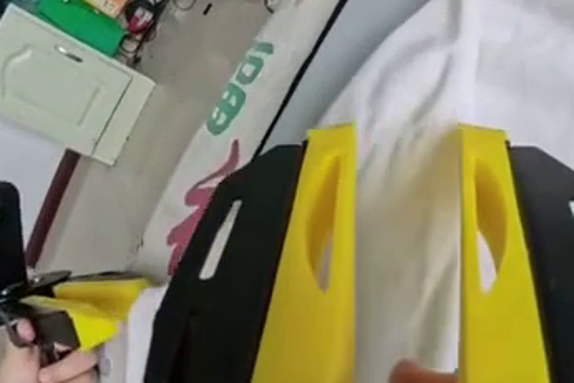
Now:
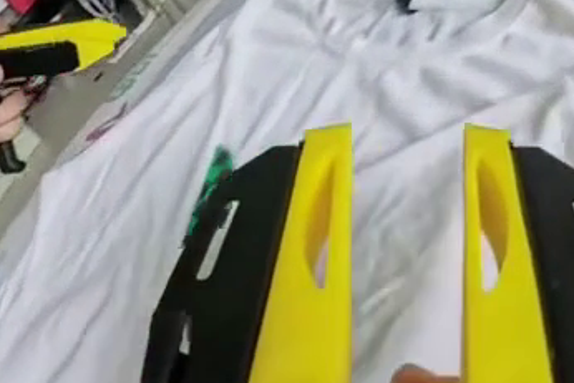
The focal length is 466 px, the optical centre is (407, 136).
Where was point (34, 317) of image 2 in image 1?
out of view
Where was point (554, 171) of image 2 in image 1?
on the gripper
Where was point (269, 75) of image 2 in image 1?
hidden
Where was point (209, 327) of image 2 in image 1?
on the gripper
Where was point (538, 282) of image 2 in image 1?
on the gripper
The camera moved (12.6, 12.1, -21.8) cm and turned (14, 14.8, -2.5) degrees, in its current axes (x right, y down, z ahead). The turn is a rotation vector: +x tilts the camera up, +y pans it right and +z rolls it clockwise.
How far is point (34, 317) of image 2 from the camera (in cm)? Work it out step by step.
Same point in image 1: out of view, so can't triangulate
Depth by eye ~ 32.9 cm
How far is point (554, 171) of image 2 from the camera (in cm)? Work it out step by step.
Same point in image 1: it moves with the camera, so can't triangulate
Depth by eye ~ 10.1 cm
